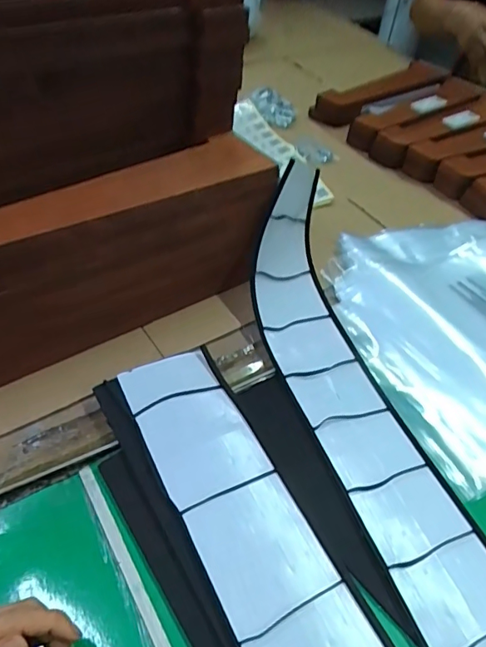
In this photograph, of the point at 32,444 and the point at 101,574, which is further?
the point at 32,444

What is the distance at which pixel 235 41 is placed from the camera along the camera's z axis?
458 mm

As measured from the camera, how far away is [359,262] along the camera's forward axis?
25.02 inches

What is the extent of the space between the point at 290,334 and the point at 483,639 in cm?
31.0

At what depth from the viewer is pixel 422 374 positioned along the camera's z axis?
53.5cm

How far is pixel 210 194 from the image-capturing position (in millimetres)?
470

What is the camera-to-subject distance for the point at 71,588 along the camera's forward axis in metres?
0.362

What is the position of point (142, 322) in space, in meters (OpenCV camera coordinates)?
(-0.107, -0.001, 0.529)

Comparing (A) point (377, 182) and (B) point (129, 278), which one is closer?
(B) point (129, 278)

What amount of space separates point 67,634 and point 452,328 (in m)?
0.475

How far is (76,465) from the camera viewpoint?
42.4cm

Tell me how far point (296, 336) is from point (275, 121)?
0.543 metres

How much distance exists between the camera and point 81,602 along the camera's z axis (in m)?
0.356

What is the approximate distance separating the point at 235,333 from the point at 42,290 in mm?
213

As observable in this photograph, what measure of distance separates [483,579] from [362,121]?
28.29 inches

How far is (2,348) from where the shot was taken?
1.457 feet

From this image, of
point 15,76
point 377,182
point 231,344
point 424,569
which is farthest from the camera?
point 377,182

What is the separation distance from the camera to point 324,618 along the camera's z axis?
13.86 inches

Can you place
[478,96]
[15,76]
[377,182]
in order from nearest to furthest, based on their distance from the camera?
[15,76], [377,182], [478,96]

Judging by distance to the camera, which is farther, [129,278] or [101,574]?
[129,278]

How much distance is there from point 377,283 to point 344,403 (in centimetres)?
19.2

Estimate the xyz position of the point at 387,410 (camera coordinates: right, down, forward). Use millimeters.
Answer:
(145, 87, 496)

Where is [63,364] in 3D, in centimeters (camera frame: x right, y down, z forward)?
(-18.0, 4.1, 49.5)
